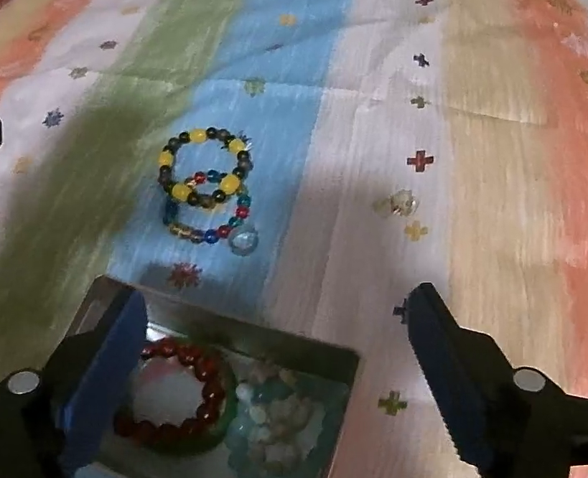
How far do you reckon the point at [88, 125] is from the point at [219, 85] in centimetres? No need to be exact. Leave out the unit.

12

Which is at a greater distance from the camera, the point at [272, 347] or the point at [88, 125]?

point at [88, 125]

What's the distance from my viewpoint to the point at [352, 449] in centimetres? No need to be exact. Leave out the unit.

22

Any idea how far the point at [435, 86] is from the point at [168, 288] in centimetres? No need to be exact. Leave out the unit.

27

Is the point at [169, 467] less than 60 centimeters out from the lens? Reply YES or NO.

YES

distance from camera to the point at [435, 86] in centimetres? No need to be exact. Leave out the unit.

35

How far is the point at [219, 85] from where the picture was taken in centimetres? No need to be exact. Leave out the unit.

37

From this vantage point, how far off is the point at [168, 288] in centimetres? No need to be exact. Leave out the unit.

28

